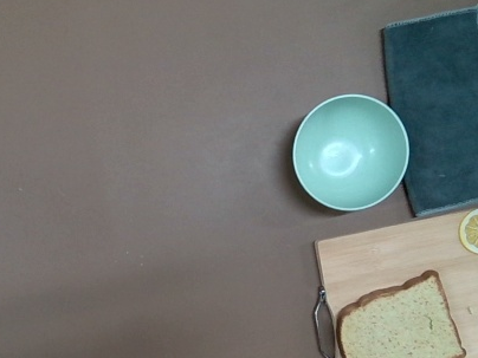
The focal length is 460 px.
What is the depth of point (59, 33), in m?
0.58
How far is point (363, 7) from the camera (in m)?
0.56
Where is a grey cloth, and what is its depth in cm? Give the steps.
Position in the image: (434, 54)
Endpoints: (430, 16), (458, 207)
Span in the image = sqrt((458 - 430)**2 + (207 - 16)**2) = 193 px
Physical span ~ 24.0 cm
Depth = focal length * physical span / span in the image = 460 * 24.0 / 193 = 57.2 cm
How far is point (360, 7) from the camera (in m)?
0.56
